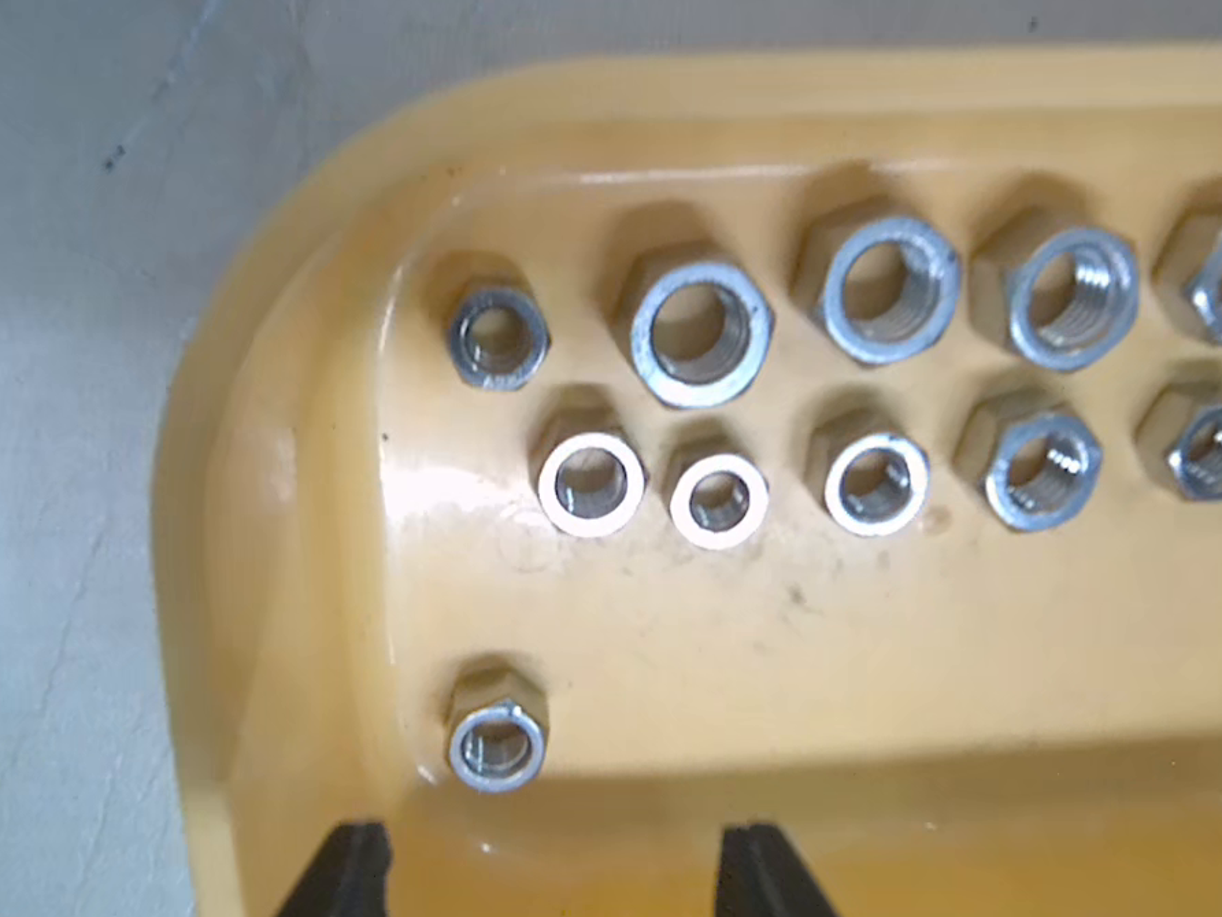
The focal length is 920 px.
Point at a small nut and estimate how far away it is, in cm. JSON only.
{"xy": [882, 329], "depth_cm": 15.8}
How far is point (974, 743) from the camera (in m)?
0.192
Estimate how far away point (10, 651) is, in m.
0.169
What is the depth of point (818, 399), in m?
0.168
